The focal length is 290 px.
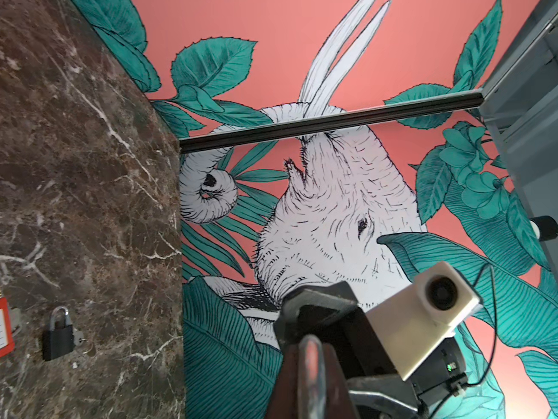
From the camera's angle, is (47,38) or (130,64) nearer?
(47,38)

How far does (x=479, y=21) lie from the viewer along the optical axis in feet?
2.06

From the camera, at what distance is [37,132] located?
368 mm

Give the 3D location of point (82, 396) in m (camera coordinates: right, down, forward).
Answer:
(-0.233, 0.210, 0.384)

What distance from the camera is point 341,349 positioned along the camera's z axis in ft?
0.69

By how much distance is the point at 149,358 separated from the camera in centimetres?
53.5

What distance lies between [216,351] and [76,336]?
0.41 m

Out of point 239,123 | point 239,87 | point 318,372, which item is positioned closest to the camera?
point 318,372

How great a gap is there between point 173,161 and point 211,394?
21.21 inches

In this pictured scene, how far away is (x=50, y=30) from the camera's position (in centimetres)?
40.8

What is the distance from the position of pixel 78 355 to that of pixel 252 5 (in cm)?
58.7

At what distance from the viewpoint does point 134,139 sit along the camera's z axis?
592 millimetres

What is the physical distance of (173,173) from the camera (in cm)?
75.8

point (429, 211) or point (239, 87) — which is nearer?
point (239, 87)

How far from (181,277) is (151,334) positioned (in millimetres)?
170

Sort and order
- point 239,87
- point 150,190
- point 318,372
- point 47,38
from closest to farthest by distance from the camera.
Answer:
point 318,372
point 47,38
point 150,190
point 239,87

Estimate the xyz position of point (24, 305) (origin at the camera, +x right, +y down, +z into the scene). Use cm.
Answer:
(-25.6, 9.1, 32.6)

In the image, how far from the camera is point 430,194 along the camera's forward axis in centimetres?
79.6

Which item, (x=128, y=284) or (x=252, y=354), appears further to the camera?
(x=252, y=354)

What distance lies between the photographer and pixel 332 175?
0.85m

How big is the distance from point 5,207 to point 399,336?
0.39m

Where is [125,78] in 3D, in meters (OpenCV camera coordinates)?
(-0.295, -0.239, 0.586)

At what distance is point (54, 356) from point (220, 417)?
485 mm
